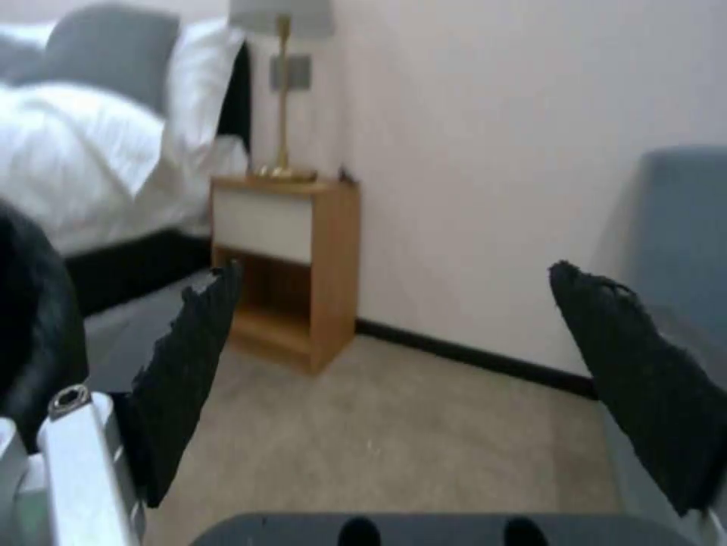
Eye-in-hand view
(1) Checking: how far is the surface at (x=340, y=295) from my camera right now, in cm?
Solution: Approx. 125.7 centimetres.
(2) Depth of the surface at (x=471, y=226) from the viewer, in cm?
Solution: Approx. 120.7 centimetres.
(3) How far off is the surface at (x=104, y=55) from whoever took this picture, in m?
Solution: Approx. 1.125 metres.
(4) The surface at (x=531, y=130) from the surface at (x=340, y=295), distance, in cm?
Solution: Approx. 71.0 centimetres.
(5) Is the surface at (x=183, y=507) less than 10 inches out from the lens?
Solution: Nope.
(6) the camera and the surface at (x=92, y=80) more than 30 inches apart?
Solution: Yep.
